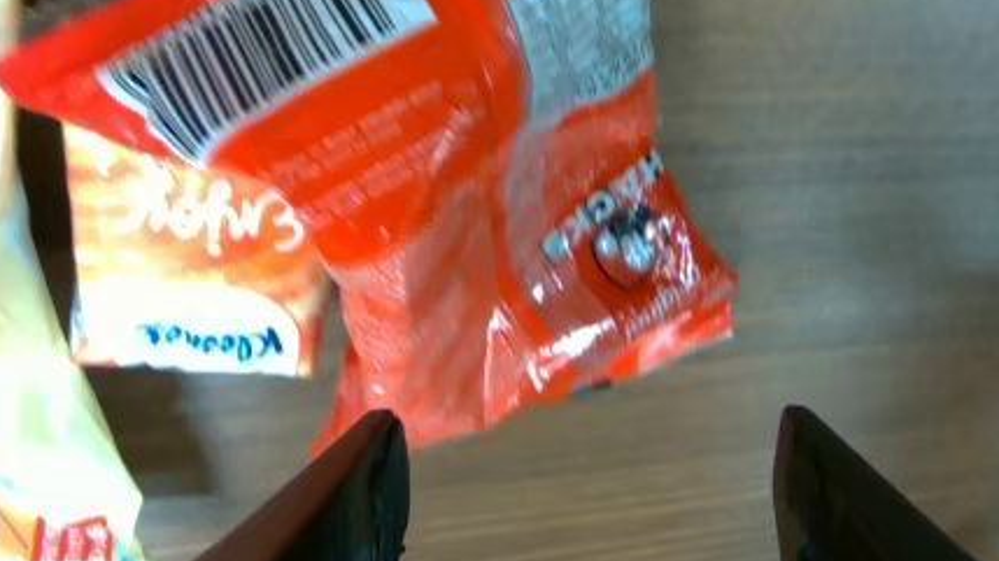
### From the camera's view, to reach the orange packet at (201, 299), which way must the orange Kleenex tissue pack at (387, 59) travel horizontally?
(A) left
(B) right
A

### Down or up in the picture: which way must the orange packet at (201, 299) go to end up at the orange Kleenex tissue pack at (387, 59)?
(A) down
(B) up
B

### Picture the gripper moving 9 cm forward the way it points: would its fingertips end up past the orange packet at (201, 299)?
(A) Yes
(B) No
A

